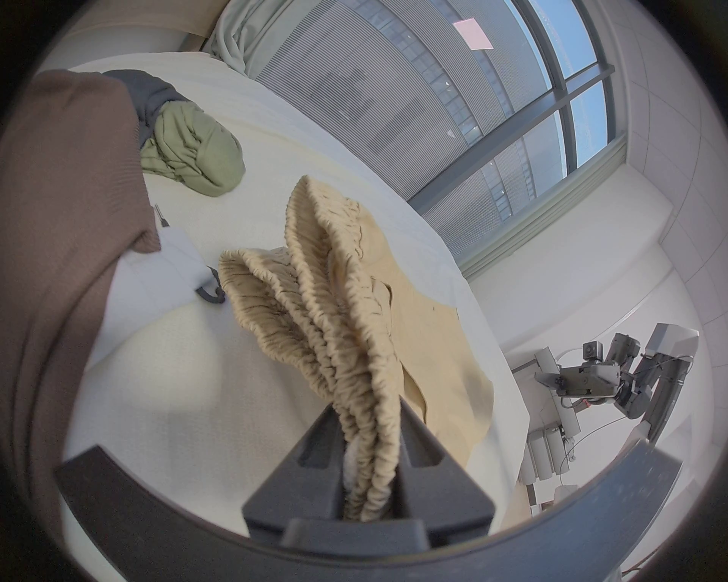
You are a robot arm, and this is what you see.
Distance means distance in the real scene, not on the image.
(1) Kindly provide the distance between pixel column 198, row 192 and pixel column 497, row 206. No need to be exact.
Solution: 1965 mm
(2) Say the depth of pixel column 409, row 127. No need to be exact.
Solution: 969 mm
(3) Range to pixel column 417, row 263? No need to be exact.
Solution: 502 mm
